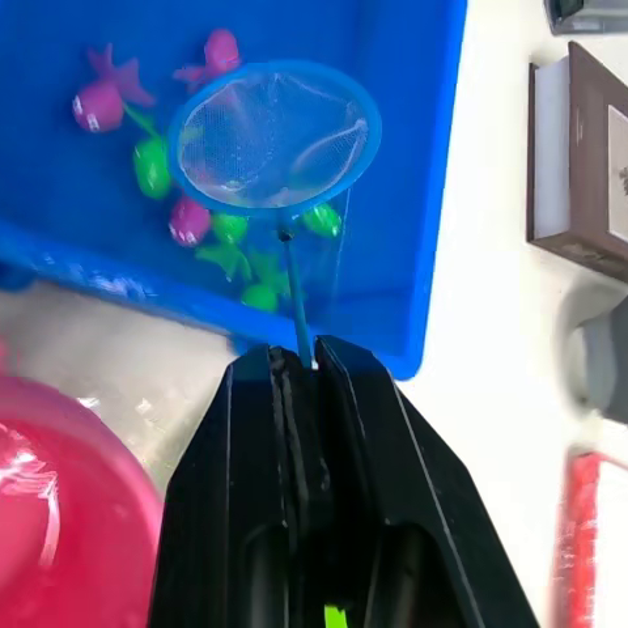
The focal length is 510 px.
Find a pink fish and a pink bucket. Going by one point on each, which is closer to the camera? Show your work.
Pink fish: at (98, 105), depth: about 20.0 cm
Pink bucket: at (1, 509), depth: about 17.7 cm
Comparison: 17.7 < 20.0
Closer: pink bucket
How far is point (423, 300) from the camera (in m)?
0.21
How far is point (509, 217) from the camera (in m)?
0.40
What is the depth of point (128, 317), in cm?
21.9
